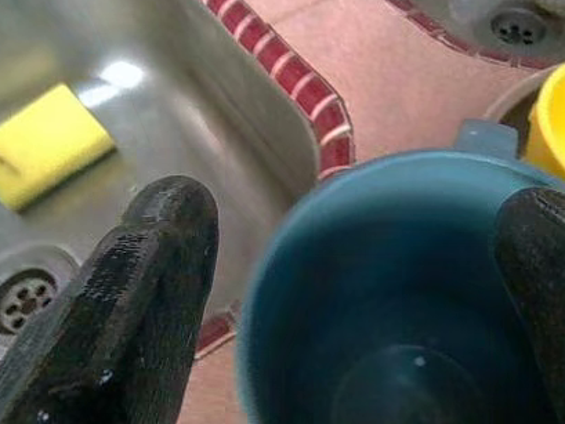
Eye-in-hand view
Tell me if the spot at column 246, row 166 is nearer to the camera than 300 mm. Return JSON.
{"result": false}
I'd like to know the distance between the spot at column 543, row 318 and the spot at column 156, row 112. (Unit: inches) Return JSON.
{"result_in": 16.9}
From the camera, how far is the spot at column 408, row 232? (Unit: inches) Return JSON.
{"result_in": 5.9}
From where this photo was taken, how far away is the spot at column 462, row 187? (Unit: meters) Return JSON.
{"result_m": 0.134}
